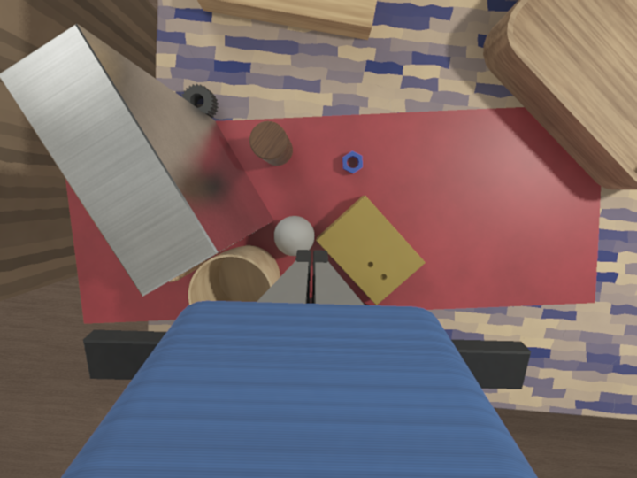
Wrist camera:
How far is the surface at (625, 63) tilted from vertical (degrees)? 90
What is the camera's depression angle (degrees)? 83
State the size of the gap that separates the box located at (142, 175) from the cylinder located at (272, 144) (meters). 0.024
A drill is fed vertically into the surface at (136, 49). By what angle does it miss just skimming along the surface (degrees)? 0
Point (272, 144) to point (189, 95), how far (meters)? 0.110
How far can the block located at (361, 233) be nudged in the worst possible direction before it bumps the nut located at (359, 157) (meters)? 0.025
